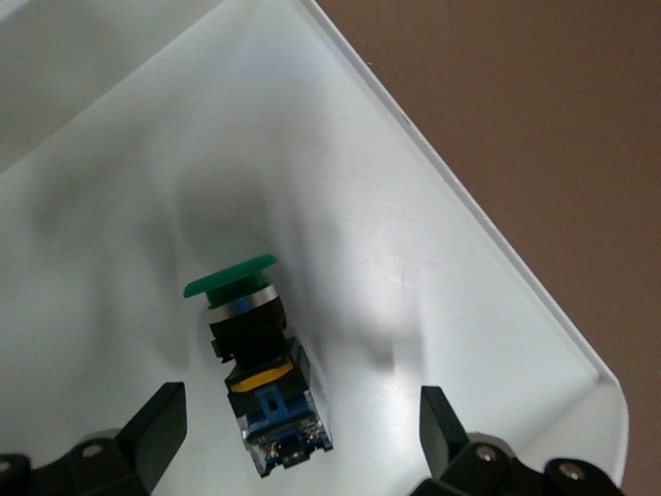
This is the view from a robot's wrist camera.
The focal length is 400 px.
Looking at this photo, would you say the point at (489, 57) is nearer to the camera than the button? Write 1 for yes and 0 for no.
=> 0
